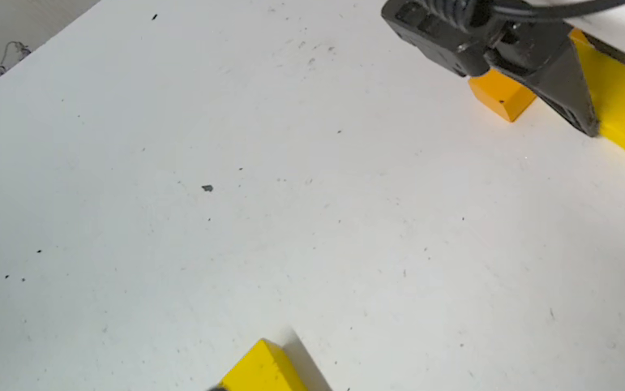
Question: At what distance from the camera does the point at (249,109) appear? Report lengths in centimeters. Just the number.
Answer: 38.0

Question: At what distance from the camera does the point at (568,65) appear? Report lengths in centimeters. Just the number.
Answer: 19.5

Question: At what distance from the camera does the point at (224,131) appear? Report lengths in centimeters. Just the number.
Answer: 38.2

